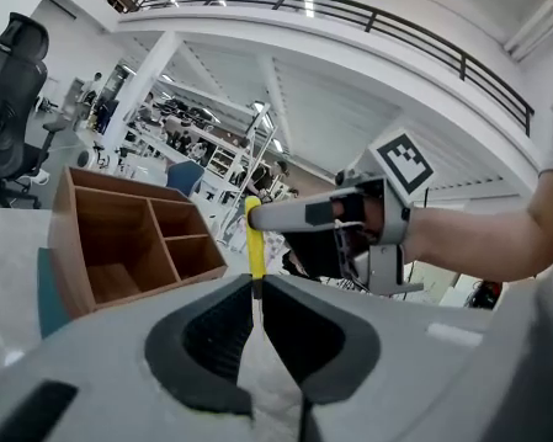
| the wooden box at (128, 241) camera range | 0.211 m |
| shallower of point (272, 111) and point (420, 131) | point (420, 131) |
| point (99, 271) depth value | 0.181 m |
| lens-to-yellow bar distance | 0.180 m |
